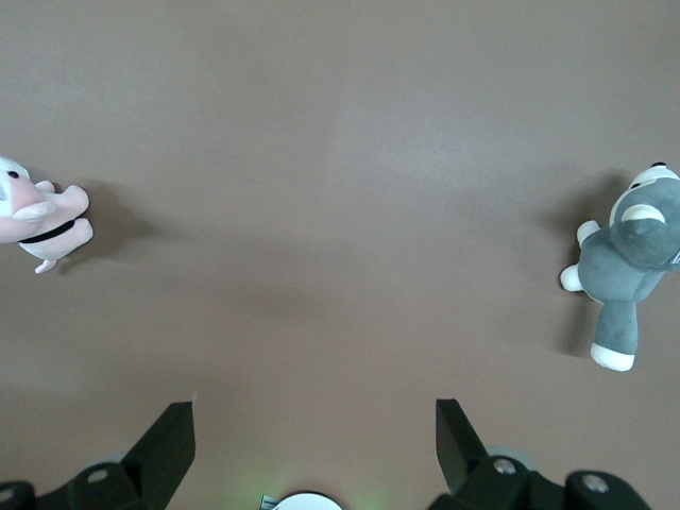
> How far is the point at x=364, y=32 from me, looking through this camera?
59.1 centimeters
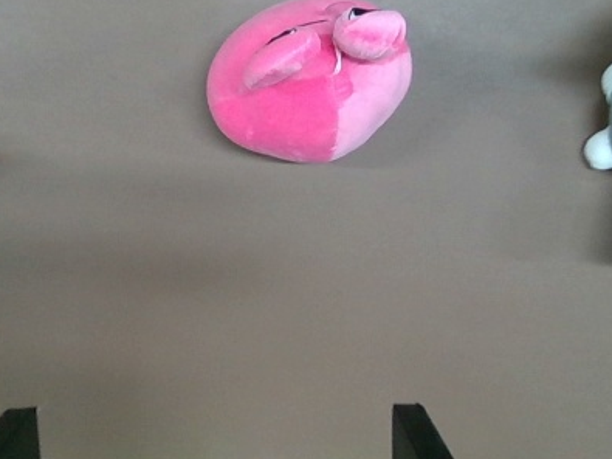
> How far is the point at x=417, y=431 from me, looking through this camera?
13.6 centimeters
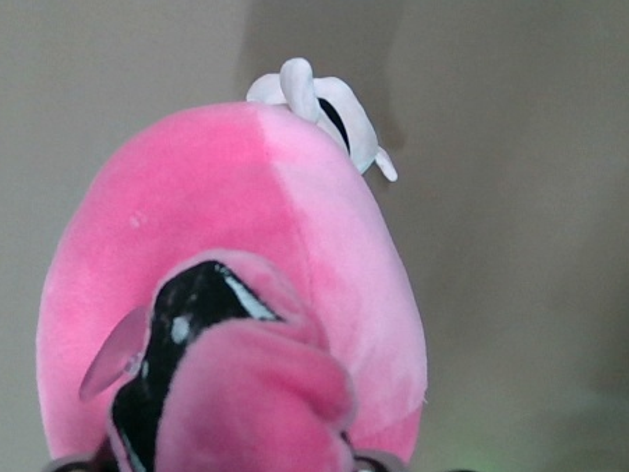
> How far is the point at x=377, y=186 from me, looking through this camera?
51.1 centimeters
